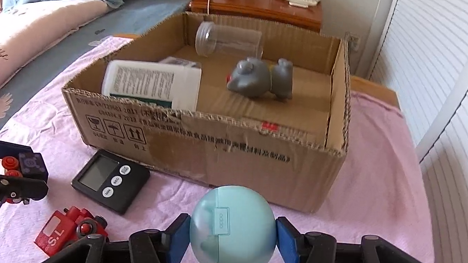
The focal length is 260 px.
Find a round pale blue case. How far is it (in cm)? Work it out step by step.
Location: (231, 231)
Edge pixels: (189, 232), (276, 232)
Apparent size = 276 - 189 = 87 px
Physical size ≈ 4.1 cm
Depth = focal length · physical size / apparent size = 260 · 4.1 / 87 = 12.3 cm
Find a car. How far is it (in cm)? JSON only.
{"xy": [29, 165], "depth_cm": 19.0}
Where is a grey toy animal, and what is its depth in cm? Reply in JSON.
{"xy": [260, 78], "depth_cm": 26.0}
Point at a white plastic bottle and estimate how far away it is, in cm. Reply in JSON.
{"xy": [155, 83], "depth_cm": 20.0}
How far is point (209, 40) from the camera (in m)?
0.338
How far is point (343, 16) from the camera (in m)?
1.031
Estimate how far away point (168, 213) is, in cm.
21.3
